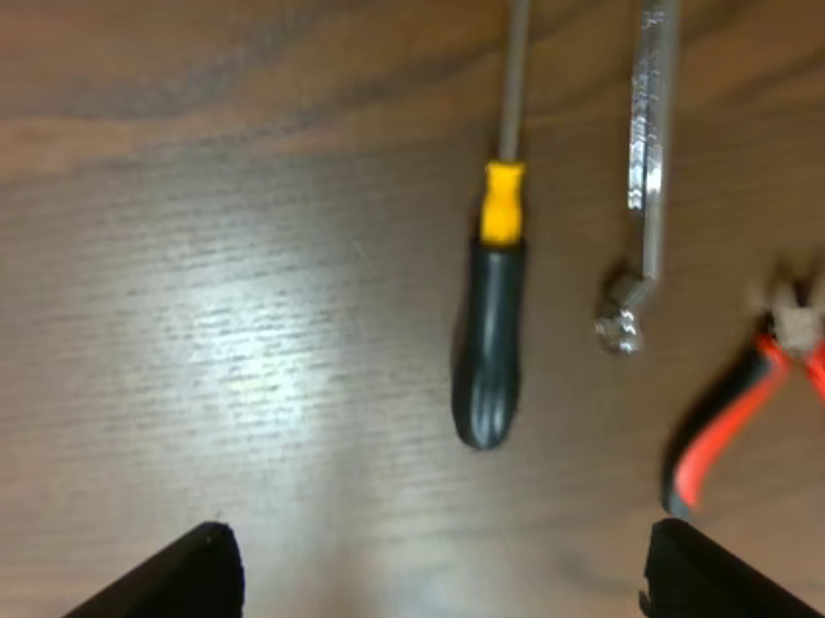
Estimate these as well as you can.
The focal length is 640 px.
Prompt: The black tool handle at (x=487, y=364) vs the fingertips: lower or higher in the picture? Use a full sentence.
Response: In the picture, the black tool handle at (x=487, y=364) appears higher than the fingertips.

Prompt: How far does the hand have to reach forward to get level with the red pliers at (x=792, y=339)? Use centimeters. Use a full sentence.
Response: Depth-wise, along the approach, the red pliers at (x=792, y=339) lies in front of the fingers by 12.7 cm.

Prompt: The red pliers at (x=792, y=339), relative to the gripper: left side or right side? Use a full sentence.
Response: Relative to my fingers, the red pliers at (x=792, y=339) is on my right.

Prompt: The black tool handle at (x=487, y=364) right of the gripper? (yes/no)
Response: Yes

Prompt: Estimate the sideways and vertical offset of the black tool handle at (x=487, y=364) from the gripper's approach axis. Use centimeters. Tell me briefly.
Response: It's 1.7 cm right and 2.2 cm down.

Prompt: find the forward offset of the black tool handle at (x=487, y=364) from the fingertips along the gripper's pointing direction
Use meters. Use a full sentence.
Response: Projected onto the approach axis, the distance from the fingertips to the black tool handle at (x=487, y=364) comes to 0.112 m.

